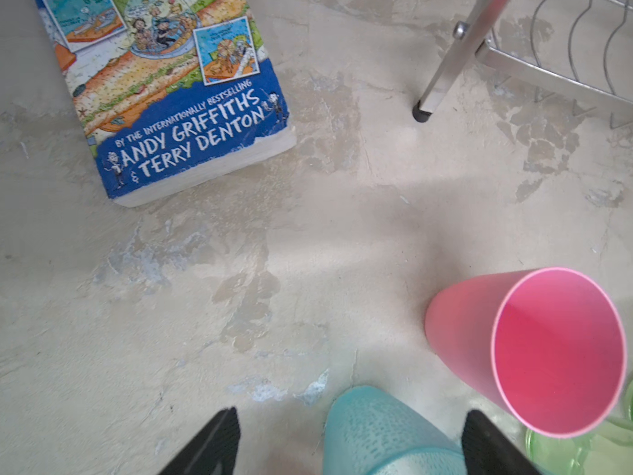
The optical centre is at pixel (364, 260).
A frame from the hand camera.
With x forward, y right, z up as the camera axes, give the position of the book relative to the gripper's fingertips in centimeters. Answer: (10.9, -11.1, 14.4)
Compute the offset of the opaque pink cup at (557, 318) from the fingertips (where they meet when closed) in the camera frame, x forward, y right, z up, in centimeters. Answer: (10.2, 13.6, 1.2)
